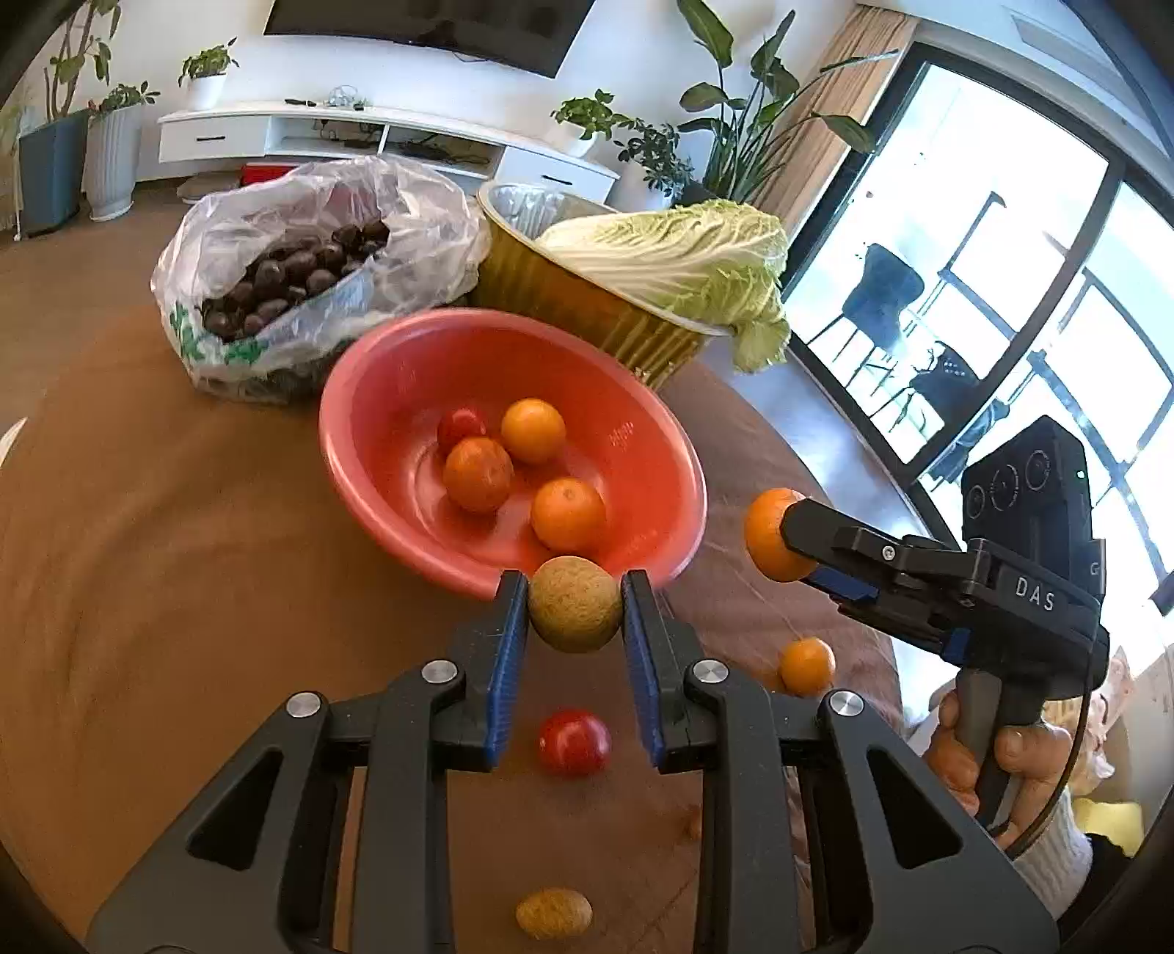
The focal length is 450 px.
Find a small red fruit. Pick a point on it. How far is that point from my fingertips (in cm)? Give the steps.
Where the fingertips would meet: pixel (572, 588), depth ≈ 13.1 cm
Small red fruit: pixel (461, 426), depth ≈ 24.0 cm
Forward = object depth - fingertip depth = 24.0 - 13.1 = 10.9 cm
Right of the fingertips ≈ -6.1 cm
Down from the fingertips ≈ -5.8 cm
Total distance = sqrt(forward^2 + right^2 + down^2) = sqrt(10.9^2 + (-6.1)^2 + (-5.8)^2) = 13.8 cm
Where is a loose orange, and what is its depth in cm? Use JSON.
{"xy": [806, 665], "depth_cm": 22.3}
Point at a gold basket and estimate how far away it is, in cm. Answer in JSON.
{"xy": [588, 309], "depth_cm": 28.5}
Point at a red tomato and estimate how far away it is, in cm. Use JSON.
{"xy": [574, 742], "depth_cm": 15.3}
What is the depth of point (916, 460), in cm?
182.4
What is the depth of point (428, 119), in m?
1.404
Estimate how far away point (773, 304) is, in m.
0.300
